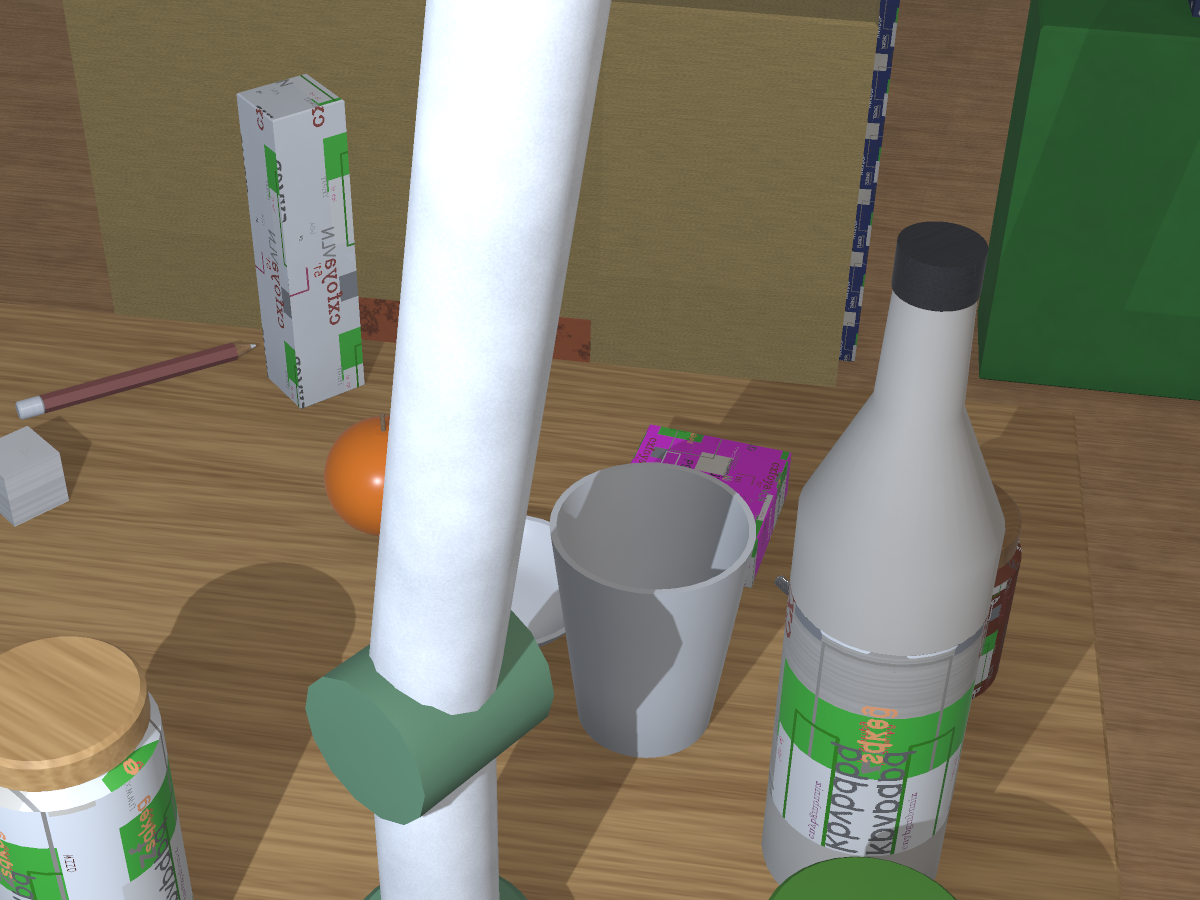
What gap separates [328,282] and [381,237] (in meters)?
1.134

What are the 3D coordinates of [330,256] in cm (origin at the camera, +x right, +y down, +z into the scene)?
(-14.7, -10.5, 98.9)

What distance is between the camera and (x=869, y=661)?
26.24 inches

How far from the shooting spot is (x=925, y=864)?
74.7cm

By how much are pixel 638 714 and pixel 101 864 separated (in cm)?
25.1

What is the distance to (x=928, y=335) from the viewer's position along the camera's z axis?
0.607 m

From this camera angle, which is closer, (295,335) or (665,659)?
(665,659)

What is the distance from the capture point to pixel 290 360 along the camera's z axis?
1018 millimetres

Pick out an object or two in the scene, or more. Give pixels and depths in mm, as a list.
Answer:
- bottle (889, 589): 644 mm
- cup (649, 635): 764 mm

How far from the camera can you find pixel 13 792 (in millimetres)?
624

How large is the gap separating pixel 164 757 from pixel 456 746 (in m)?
0.129

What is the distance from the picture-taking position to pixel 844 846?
728 mm

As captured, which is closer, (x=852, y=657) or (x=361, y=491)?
(x=852, y=657)

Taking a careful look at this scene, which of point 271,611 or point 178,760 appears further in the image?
point 271,611

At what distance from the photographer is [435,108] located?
0.446 m

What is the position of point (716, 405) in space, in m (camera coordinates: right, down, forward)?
(0.067, -0.026, 1.043)

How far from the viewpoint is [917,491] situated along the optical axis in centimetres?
63.3

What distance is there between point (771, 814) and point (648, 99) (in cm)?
131.5
